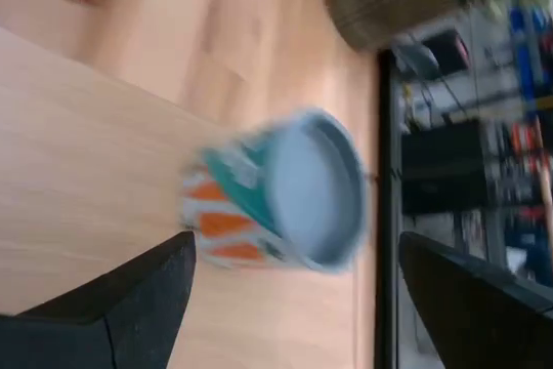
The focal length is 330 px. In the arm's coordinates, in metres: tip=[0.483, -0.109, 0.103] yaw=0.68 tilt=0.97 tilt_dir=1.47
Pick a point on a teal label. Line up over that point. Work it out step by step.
Teal label: pixel (236, 163)
Where the gripper would land: (261, 246)
Gap right in the picture ~ -0.008 m
Gap up in the picture ~ 0.031 m
Picture right, in the arm's axes = (cos(yaw), sin(yaw)) = (cos(0.68), sin(0.68)) = (0.778, 0.629)
Picture up, in the arm's axes = (-sin(yaw), cos(yaw)) = (-0.629, 0.778)
Move = gap right * picture right + gap up * picture up = -0.008 * (0.778, 0.629) + 0.031 * (-0.629, 0.778) = (-0.026, 0.019) m
Goal = tip + move = (0.483, -0.109) + (-0.026, 0.019) = (0.457, -0.090) m
Distance to move = sqrt((-0.026)**2 + 0.019**2) = 0.032 m
Lined up before moving (within 0.02 m)? 0.032 >= 0.02, so no
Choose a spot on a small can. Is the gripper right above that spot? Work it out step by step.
Small can: pixel (274, 196)
Where the gripper would land: (261, 246)
Gap right in the picture ~ -0.004 m
Gap up in the picture ~ 0.016 m
Picture right, in the arm's axes = (cos(yaw), sin(yaw)) = (cos(0.68), sin(0.68)) = (0.778, 0.629)
Picture up, in the arm's axes = (-sin(yaw), cos(yaw)) = (-0.629, 0.778)
Move = gap right * picture right + gap up * picture up = -0.004 * (0.778, 0.629) + 0.016 * (-0.629, 0.778) = (-0.013, 0.010) m
Goal = tip + move = (0.483, -0.109) + (-0.013, 0.010) = (0.470, -0.099) m
Distance to move = sqrt((-0.013)**2 + 0.010**2) = 0.016 m
Lined up (within 0.02 m)? 0.016 < 0.02, so yes
